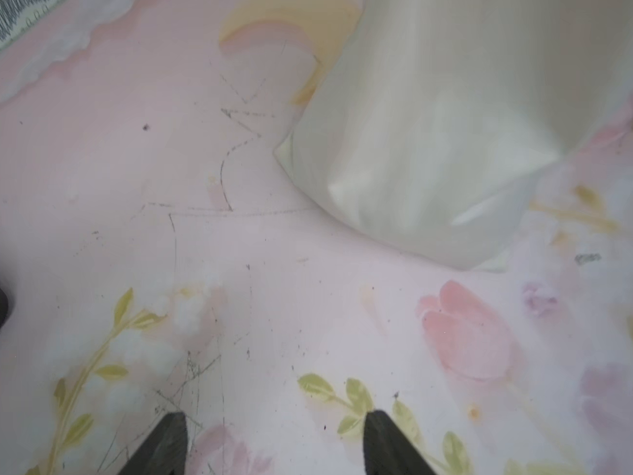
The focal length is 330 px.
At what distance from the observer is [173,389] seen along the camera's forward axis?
0.232 metres

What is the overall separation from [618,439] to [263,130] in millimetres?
328

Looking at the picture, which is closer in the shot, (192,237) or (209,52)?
(192,237)

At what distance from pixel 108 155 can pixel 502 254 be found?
0.353 m

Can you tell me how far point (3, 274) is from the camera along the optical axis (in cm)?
25.9

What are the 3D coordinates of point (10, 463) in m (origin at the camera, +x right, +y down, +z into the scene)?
(-0.230, 0.159, 0.214)

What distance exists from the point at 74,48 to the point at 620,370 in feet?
1.837

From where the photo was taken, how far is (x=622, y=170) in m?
0.288

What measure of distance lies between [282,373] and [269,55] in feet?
0.931

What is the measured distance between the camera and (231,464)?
0.217 meters

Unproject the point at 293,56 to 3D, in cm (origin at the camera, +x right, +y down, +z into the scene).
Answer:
(-2.5, -17.0, 33.1)

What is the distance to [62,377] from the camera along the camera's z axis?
23.3cm

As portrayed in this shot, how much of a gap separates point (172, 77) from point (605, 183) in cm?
39.1

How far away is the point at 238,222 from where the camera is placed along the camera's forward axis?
275mm

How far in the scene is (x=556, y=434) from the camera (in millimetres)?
228

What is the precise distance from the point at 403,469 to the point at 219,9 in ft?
1.372

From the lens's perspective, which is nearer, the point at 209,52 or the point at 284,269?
the point at 284,269

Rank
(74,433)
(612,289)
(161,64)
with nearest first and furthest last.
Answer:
(74,433), (612,289), (161,64)

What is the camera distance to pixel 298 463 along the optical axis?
0.219 metres

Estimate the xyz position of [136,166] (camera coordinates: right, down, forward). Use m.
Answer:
(-0.172, -0.063, 0.293)

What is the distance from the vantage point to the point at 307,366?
0.239m

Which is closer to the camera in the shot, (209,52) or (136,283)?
(136,283)

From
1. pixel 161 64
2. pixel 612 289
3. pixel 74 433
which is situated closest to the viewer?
pixel 74 433
